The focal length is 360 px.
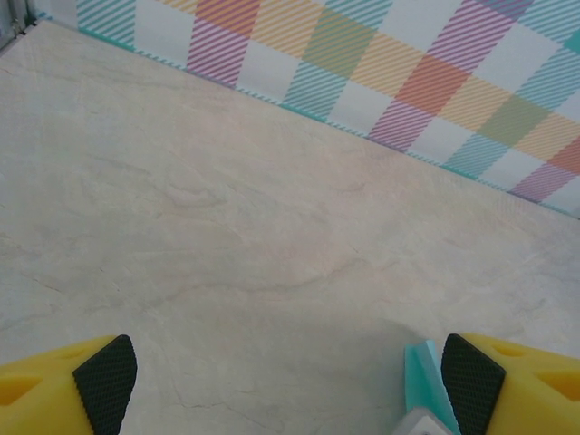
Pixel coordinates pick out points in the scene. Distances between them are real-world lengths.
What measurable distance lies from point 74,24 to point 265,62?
1.001ft

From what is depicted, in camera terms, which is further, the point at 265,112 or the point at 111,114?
the point at 265,112

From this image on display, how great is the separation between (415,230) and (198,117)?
0.378 metres

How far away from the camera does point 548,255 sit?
658 millimetres

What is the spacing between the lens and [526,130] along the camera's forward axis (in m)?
0.646

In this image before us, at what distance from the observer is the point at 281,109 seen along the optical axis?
61.4cm

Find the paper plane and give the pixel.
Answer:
[421, 376]

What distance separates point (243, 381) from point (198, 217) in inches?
7.64

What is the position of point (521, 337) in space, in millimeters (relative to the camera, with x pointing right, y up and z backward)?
(343, -173, -511)

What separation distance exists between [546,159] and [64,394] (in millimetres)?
853

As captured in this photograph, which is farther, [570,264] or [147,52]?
[570,264]

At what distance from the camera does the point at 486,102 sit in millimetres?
610

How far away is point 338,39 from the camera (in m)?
0.546

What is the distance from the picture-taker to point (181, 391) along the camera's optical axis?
31.9 cm

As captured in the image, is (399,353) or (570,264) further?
(570,264)

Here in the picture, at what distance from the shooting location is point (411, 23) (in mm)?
521

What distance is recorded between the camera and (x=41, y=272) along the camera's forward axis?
0.334 meters

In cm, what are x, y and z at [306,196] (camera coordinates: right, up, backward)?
(3.2, 3.3, -51.8)
